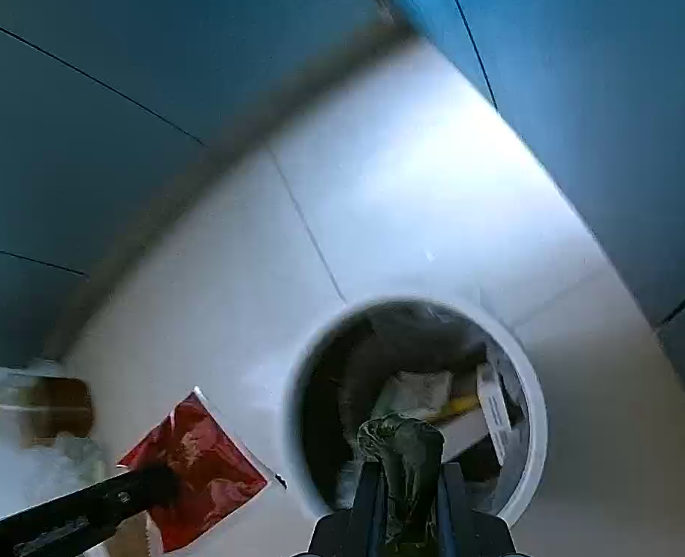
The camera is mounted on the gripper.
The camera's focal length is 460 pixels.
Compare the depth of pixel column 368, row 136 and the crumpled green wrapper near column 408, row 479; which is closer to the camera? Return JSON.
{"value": "crumpled green wrapper near column 408, row 479"}

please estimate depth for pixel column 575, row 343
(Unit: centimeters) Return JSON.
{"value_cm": 52.5}

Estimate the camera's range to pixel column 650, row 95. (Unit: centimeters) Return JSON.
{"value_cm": 18.8}

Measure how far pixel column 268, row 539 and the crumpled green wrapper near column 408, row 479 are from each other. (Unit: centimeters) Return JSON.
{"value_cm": 67.6}

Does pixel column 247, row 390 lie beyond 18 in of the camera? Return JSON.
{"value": true}

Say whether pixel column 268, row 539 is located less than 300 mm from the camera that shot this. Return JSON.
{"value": false}

